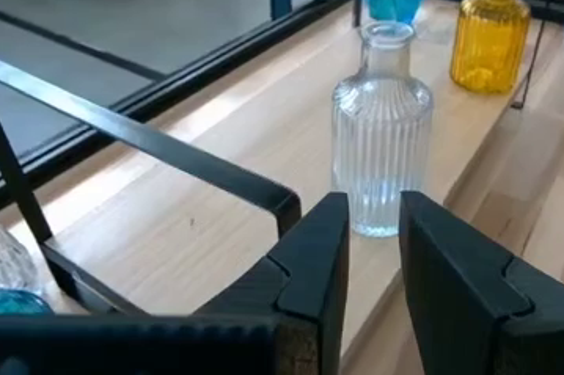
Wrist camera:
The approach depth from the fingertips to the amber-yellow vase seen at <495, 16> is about 348 mm.
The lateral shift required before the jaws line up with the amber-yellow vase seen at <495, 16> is 129 mm to the right.
